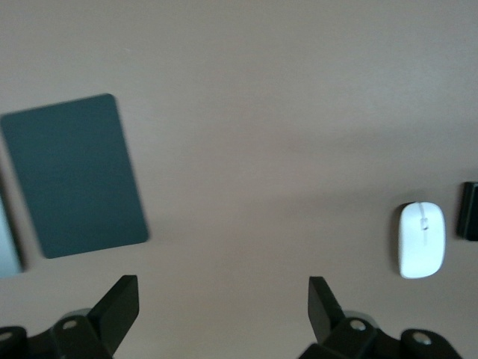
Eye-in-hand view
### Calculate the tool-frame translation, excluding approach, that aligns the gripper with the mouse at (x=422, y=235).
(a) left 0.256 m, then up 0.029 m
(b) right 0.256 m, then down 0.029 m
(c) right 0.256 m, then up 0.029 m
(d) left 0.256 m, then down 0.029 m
b

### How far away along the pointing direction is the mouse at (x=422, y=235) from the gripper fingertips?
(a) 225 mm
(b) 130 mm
a

